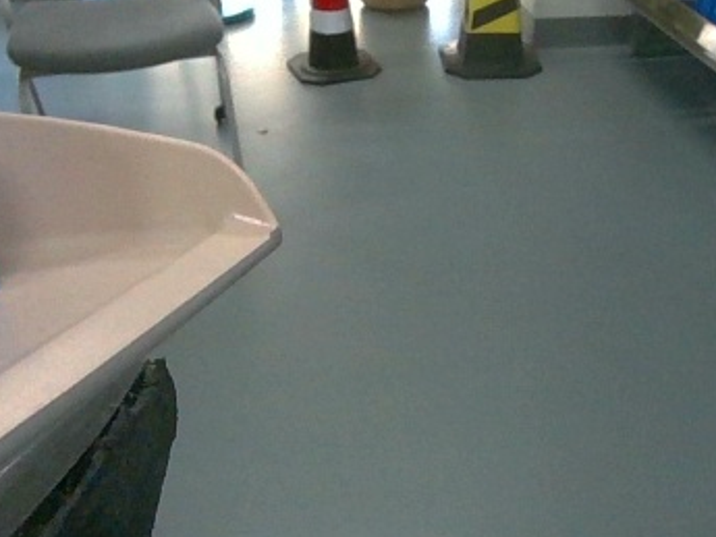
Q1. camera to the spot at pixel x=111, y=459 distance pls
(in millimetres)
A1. 85 mm

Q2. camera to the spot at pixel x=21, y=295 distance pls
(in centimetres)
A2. 27.8 cm

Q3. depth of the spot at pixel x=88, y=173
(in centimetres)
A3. 29.9 cm

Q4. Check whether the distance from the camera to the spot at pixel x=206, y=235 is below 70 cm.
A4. Yes

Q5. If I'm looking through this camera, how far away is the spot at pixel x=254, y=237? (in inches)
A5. 10.9 in

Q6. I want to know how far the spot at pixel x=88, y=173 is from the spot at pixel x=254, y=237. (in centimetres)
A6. 6.8 cm

